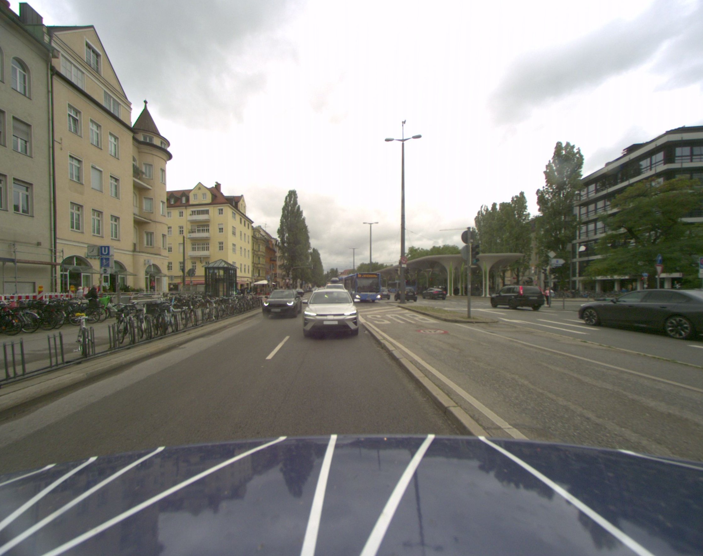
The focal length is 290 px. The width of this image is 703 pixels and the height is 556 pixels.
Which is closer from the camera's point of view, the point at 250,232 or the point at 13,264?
the point at 13,264

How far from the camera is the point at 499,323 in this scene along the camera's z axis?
1151cm

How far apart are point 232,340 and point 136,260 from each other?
26.1 metres

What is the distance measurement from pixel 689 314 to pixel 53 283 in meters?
32.7

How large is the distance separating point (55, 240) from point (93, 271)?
4.08 m

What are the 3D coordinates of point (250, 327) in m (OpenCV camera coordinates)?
(-4.38, 2.14, 12.08)

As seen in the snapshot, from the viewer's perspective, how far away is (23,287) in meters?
17.6

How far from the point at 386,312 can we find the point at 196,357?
1159 centimetres

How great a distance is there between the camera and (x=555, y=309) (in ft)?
65.5

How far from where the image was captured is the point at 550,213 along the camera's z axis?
55.0 m

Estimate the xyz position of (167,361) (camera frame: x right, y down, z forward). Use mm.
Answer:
(-4413, 1995, 6511)

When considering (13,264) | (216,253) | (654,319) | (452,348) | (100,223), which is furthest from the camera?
(216,253)

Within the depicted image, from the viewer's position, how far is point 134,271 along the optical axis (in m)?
27.8

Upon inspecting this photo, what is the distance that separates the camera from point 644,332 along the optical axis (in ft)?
34.4

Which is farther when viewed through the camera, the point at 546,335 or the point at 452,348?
the point at 546,335

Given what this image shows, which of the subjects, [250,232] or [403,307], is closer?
[403,307]

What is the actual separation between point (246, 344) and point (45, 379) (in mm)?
4339

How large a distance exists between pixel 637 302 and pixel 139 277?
118ft

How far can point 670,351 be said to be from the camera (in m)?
7.40

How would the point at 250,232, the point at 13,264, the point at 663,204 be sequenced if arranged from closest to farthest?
the point at 13,264, the point at 663,204, the point at 250,232

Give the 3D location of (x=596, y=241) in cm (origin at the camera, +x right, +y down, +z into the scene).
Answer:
(2068, -298, 2597)

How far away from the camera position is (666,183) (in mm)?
21987

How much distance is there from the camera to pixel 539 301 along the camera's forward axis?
61.6ft
